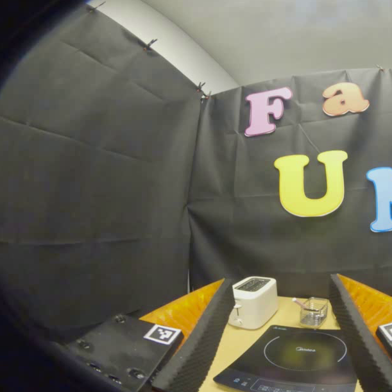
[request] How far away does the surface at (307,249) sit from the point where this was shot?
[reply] 793 mm.
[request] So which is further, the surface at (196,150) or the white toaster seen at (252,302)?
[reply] The surface at (196,150).
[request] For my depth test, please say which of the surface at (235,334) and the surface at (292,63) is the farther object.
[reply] The surface at (292,63).
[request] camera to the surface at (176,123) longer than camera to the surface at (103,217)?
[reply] Yep.
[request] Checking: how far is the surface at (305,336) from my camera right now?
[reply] 401 mm.
